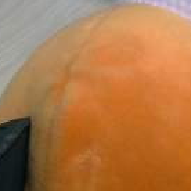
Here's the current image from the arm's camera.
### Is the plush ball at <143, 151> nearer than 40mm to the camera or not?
Nope.

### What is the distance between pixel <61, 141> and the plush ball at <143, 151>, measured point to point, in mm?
About 21mm.

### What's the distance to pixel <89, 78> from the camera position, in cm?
About 8.1cm.

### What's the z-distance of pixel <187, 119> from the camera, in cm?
About 7.2cm.

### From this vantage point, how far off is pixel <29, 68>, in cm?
About 10.2cm.

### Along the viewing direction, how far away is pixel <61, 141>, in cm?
About 7.6cm.

